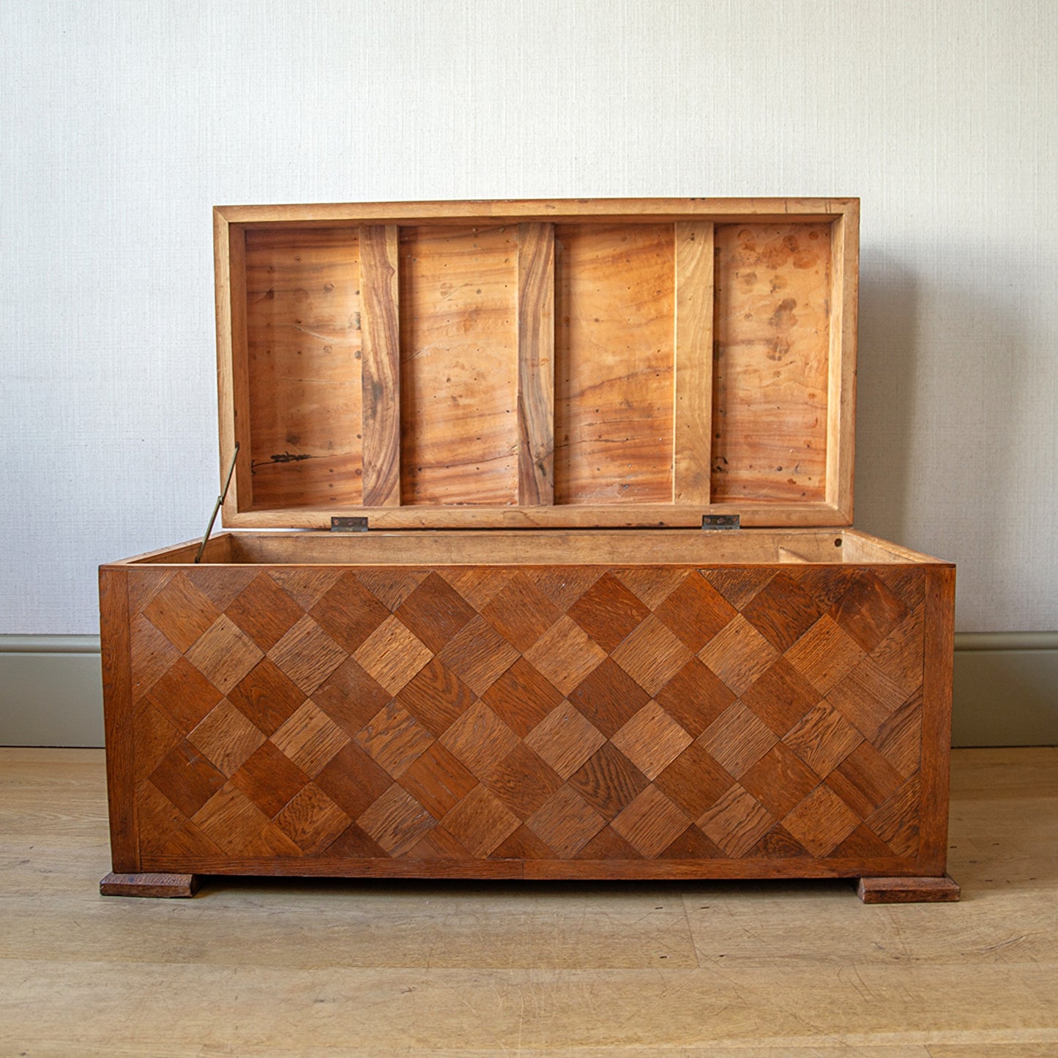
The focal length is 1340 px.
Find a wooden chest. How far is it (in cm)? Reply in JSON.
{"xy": [532, 567], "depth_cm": 164.0}
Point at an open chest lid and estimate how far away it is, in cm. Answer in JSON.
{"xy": [537, 363], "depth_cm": 201.1}
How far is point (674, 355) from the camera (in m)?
2.013
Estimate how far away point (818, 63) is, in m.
2.120
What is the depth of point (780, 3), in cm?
211.5
